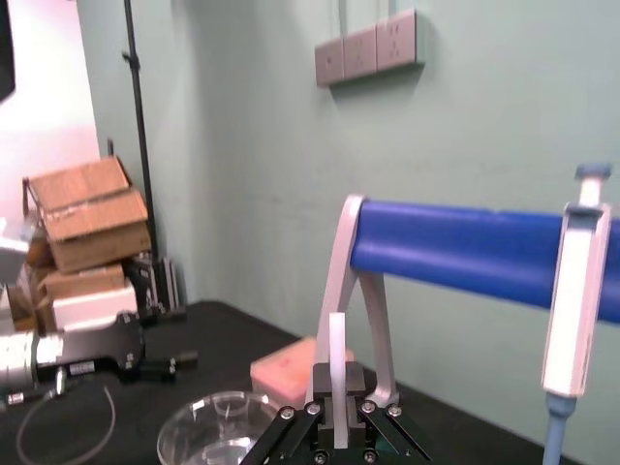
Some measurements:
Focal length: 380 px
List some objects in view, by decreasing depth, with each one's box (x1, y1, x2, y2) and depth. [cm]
1. black tripod stand: [122, 0, 179, 309]; 157.7 cm
2. cardboard box: [24, 157, 150, 273]; 157.3 cm
3. cardboard box: [52, 281, 138, 331]; 152.0 cm
4. cardboard box: [40, 264, 125, 300]; 149.8 cm
5. wall power socket: [315, 38, 345, 87]; 82.6 cm
6. wall power socket: [344, 25, 377, 79]; 76.2 cm
7. wall power socket: [377, 10, 419, 71]; 70.2 cm
8. pink box: [250, 338, 316, 409]; 46.8 cm

